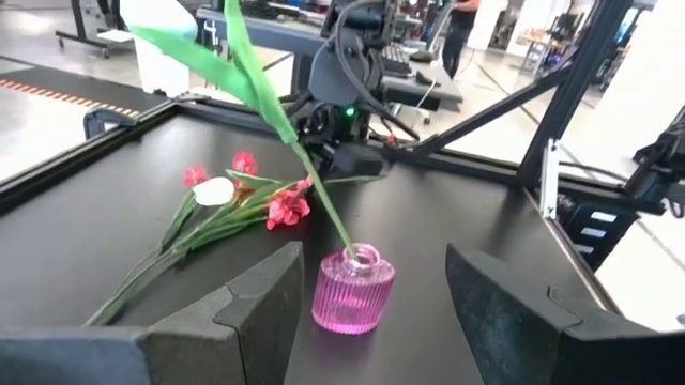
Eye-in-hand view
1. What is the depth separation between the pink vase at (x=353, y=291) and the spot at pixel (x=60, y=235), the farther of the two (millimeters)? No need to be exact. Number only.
69
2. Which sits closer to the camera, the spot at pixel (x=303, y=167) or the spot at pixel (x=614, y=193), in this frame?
spot at pixel (x=303, y=167)
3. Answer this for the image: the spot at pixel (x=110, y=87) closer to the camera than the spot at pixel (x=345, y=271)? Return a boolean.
false
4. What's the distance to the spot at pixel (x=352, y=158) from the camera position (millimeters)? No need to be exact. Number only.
414
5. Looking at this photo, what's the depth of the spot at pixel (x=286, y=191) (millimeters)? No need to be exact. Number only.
462
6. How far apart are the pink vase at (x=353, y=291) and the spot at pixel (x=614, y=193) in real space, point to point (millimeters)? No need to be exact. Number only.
682
